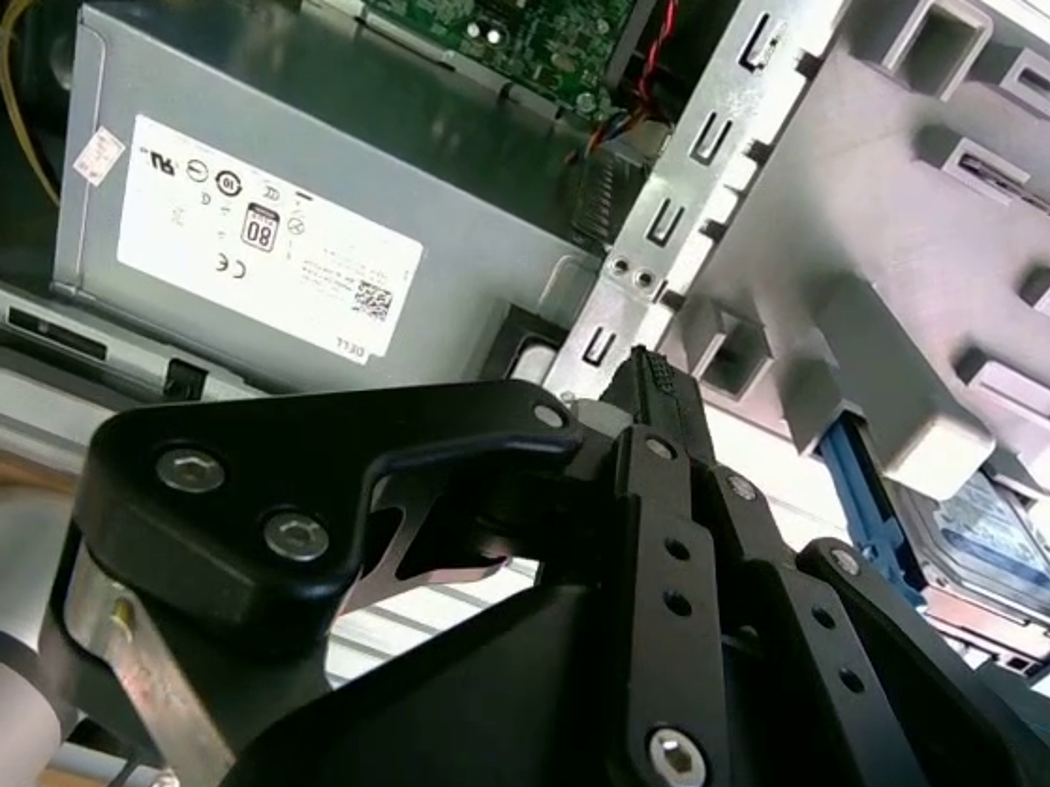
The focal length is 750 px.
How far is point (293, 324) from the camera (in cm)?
21.5
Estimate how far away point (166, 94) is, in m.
0.18
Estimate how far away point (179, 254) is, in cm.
20.5
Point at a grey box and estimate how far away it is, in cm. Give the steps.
Location: (303, 94)
Endpoints: (65, 175), (572, 225)
Apparent size = √((572 - 65)² + (225 - 175)²) = 509 px
Actual size ≈ 13.5 cm
Depth = focal length × actual size / apparent size = 750 × 13.5 / 509 = 19.9 cm
